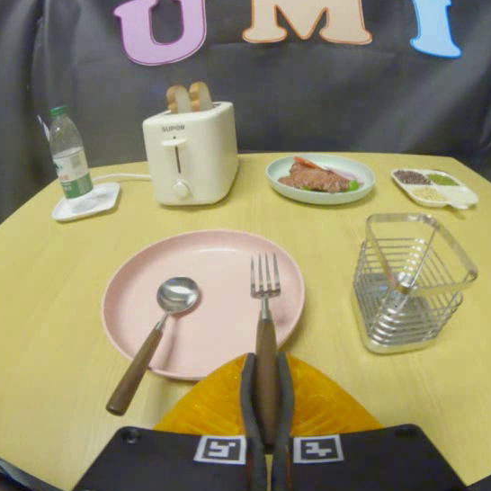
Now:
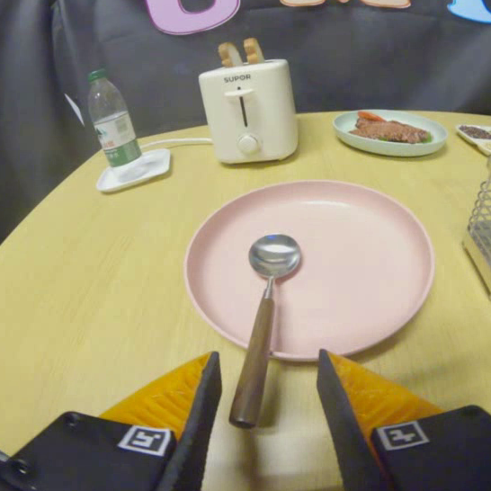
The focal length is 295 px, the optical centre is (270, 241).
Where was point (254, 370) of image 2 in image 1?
[130, 379]
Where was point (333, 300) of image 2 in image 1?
[215, 336]
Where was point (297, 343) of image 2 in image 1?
[180, 365]
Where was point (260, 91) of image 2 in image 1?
[193, 141]
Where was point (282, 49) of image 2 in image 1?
[239, 86]
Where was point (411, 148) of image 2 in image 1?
[331, 197]
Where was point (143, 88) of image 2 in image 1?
[107, 117]
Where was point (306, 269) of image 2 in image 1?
[202, 307]
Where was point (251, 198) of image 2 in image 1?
[168, 243]
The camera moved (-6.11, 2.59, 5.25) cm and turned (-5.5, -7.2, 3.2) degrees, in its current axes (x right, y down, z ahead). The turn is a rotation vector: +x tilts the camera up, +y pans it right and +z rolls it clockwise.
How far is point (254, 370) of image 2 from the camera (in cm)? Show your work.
Match in image 1: (130, 379)
Lens distortion: too large to triangulate
Depth ≈ 13.4 cm
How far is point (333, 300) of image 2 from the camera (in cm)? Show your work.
Match in image 1: (215, 336)
Lens distortion: too large to triangulate
Depth ≈ 21.9 cm
